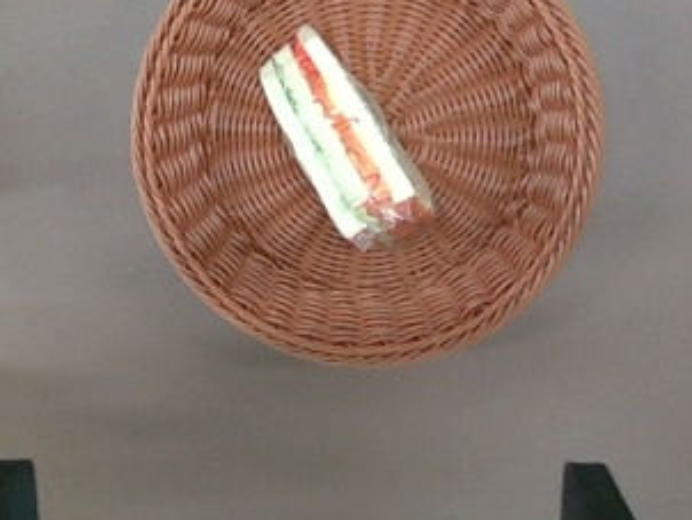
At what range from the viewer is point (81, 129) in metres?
0.609

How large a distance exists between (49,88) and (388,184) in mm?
265

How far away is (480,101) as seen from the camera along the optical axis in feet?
1.895

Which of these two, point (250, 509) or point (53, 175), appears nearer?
point (53, 175)

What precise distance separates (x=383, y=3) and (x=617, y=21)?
0.157 meters

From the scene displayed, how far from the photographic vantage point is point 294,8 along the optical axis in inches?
22.47

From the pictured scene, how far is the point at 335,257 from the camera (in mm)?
610

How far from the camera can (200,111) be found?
0.585 meters

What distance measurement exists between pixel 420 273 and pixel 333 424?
0.437 ft

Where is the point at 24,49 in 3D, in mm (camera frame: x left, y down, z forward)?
(218, -143, 597)

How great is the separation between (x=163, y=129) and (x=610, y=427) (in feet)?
1.238

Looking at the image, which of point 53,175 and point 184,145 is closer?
point 184,145

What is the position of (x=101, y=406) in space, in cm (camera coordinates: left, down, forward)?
(17.6, 10.5, 65.8)

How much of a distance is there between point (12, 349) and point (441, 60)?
367 mm

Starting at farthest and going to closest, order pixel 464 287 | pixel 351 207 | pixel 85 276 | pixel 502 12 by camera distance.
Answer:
pixel 85 276 > pixel 464 287 > pixel 502 12 > pixel 351 207

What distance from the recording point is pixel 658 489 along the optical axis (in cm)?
65.6

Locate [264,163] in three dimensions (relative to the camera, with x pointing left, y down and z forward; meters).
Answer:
(0.054, -0.065, 0.597)

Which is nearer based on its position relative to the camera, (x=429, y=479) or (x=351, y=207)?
(x=351, y=207)

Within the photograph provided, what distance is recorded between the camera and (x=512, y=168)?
1.931 feet

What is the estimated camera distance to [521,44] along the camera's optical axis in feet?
1.830

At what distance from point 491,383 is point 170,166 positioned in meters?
0.272

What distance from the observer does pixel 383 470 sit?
662 mm

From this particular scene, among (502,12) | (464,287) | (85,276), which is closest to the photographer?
(502,12)
